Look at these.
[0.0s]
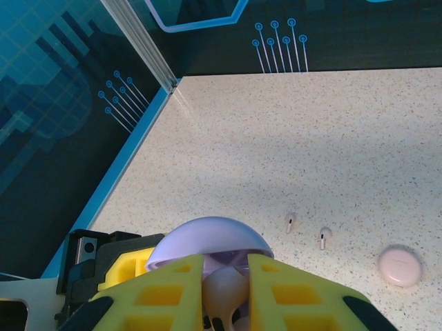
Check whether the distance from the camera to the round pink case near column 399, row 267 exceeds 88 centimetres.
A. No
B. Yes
A.
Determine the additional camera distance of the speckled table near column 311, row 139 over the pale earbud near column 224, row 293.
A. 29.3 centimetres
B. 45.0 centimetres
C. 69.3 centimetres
B.
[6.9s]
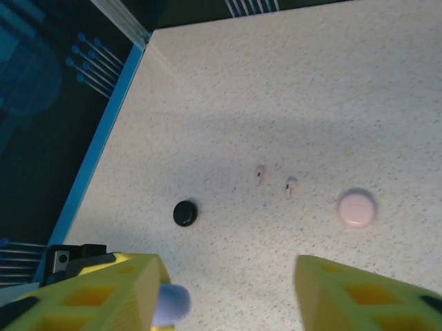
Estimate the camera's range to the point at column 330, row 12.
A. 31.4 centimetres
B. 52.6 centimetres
B.
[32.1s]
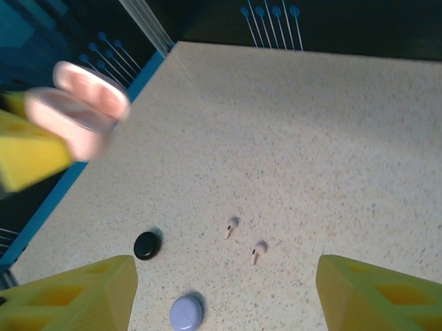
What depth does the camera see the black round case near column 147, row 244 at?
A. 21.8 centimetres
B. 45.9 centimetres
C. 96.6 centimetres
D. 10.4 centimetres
B.
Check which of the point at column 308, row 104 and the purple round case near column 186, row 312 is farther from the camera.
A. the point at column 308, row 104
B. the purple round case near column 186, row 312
A.
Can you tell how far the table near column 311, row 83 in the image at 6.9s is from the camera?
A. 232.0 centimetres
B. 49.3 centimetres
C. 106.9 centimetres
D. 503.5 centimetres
B.
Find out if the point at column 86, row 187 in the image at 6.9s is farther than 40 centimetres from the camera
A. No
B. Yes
B.
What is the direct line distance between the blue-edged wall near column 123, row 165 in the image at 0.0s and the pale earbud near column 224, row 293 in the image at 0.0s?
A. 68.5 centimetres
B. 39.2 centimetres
A.
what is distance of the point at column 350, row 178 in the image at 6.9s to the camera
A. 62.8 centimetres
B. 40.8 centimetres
B.
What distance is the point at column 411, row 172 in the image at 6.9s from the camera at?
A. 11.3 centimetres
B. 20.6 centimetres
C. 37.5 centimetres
C.
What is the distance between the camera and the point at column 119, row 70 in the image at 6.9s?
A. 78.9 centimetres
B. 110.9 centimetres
A.
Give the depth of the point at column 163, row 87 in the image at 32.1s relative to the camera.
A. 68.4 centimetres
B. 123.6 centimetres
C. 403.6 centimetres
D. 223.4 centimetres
A.
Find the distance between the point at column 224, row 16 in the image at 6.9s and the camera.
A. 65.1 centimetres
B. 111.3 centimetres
A.
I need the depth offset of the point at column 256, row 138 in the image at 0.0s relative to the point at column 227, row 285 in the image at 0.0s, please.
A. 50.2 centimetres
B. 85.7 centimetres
A.
